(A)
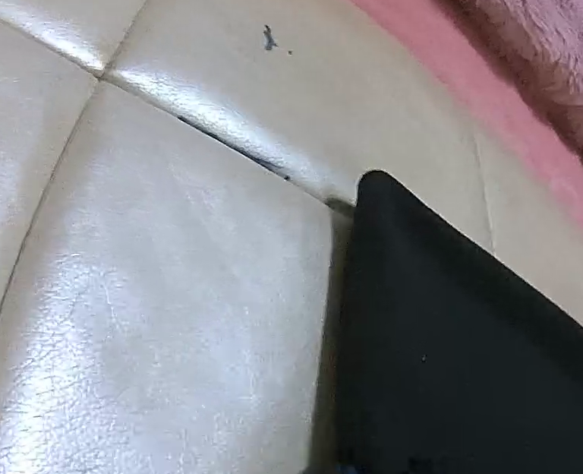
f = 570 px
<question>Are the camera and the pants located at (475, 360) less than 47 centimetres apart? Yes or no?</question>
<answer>yes</answer>
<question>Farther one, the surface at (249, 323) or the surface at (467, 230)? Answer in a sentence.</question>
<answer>Ranking the surface at (249, 323) and the surface at (467, 230) by depth, the farther comes out as the surface at (467, 230).</answer>
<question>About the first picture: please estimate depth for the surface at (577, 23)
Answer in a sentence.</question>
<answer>From where the picture was taken, the surface at (577, 23) is about 37.7 centimetres away.</answer>
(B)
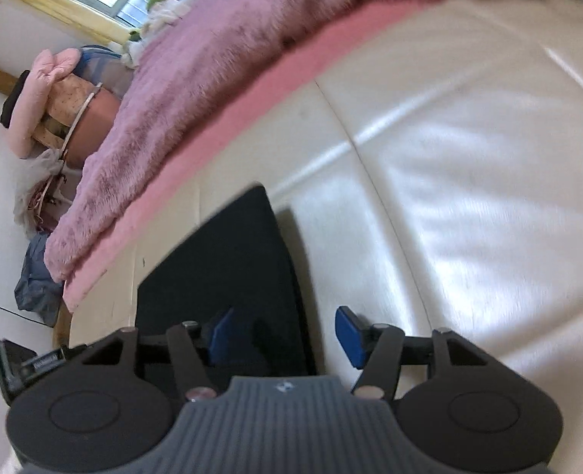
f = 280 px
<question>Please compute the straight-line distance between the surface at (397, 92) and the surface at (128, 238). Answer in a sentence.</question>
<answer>The segment joining the surface at (397, 92) and the surface at (128, 238) has a length of 52.0 centimetres.</answer>
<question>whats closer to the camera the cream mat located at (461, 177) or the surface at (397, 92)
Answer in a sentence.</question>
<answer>In the depth comparison of the cream mat located at (461, 177) and the surface at (397, 92), the closer one is the cream mat located at (461, 177).</answer>
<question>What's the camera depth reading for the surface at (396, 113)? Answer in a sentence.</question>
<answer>The surface at (396, 113) is at a depth of 19.2 centimetres.</answer>
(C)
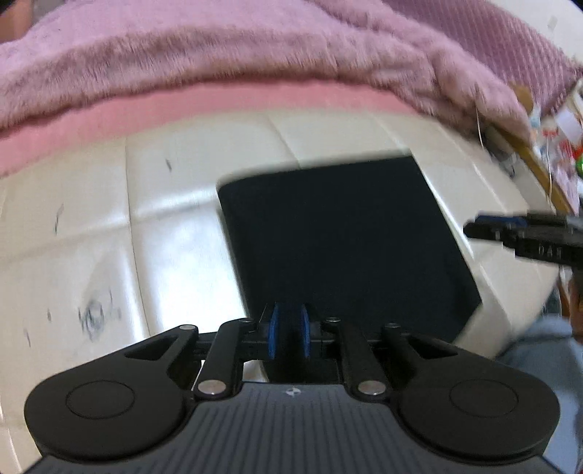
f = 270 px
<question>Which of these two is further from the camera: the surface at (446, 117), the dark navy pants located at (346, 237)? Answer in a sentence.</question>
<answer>As for the surface at (446, 117) and the dark navy pants located at (346, 237), the farther away is the surface at (446, 117).</answer>
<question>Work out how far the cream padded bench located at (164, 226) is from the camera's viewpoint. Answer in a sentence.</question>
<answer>The distance from the camera to the cream padded bench located at (164, 226) comes out to 23.5 centimetres.</answer>
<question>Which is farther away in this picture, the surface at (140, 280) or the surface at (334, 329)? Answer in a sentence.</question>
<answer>Of the surface at (140, 280) and the surface at (334, 329), the one farther from the camera is the surface at (140, 280).</answer>
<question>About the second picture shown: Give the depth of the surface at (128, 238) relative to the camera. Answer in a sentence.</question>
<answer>The camera is separated from the surface at (128, 238) by 49.7 centimetres.</answer>
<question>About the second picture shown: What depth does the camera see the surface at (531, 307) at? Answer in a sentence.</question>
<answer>Looking through the camera, the surface at (531, 307) is about 9.8 centimetres away.</answer>
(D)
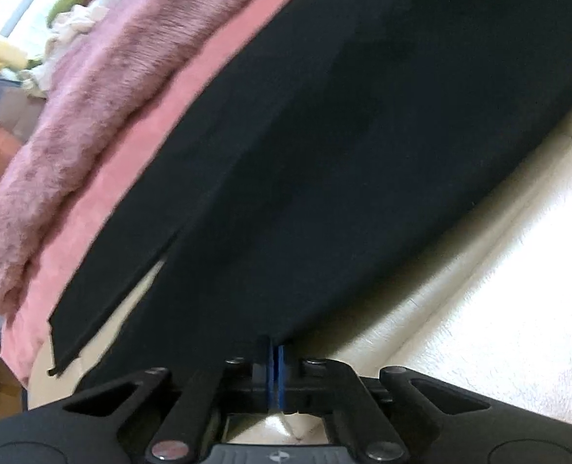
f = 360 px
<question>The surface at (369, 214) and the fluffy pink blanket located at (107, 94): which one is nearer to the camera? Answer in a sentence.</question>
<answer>Out of the surface at (369, 214) and the fluffy pink blanket located at (107, 94), closest to the camera is the surface at (369, 214).</answer>
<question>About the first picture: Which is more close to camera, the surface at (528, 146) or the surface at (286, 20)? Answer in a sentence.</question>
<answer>Between the surface at (286, 20) and the surface at (528, 146), the nearer to the camera turns out to be the surface at (286, 20).</answer>
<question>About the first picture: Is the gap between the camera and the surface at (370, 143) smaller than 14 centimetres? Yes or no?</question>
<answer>no</answer>
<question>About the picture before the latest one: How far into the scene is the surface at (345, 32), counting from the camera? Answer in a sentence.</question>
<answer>Looking through the camera, the surface at (345, 32) is about 41.7 centimetres away.</answer>
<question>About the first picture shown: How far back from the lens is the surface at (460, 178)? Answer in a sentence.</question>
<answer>The surface at (460, 178) lies at roughly 28.2 centimetres from the camera.</answer>
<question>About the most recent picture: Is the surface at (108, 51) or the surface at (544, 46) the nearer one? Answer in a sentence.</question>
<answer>Of the surface at (108, 51) and the surface at (544, 46), the camera is closer to the surface at (544, 46).</answer>
